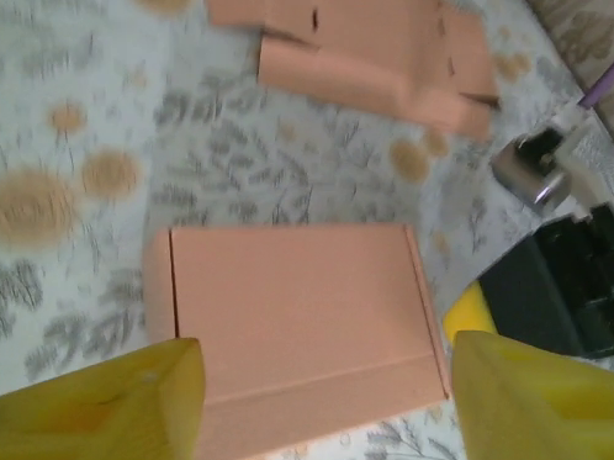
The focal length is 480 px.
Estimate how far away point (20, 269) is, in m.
0.217
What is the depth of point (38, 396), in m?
0.070
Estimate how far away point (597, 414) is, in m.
0.070
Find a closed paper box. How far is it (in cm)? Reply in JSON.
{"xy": [295, 331], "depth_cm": 22.6}
